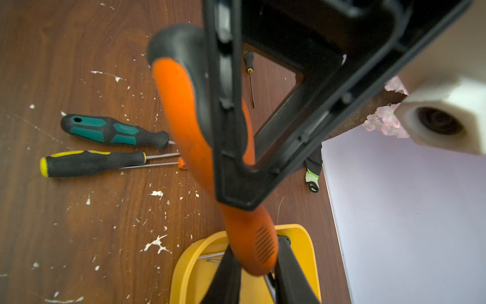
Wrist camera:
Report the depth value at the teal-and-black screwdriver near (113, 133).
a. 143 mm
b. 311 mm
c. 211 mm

c

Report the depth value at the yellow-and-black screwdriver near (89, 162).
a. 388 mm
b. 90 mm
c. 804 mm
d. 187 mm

d

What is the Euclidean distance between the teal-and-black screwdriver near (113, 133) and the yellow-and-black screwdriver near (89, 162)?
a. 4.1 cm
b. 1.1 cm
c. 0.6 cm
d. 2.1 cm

a

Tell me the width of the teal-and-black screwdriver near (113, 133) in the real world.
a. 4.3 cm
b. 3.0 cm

b

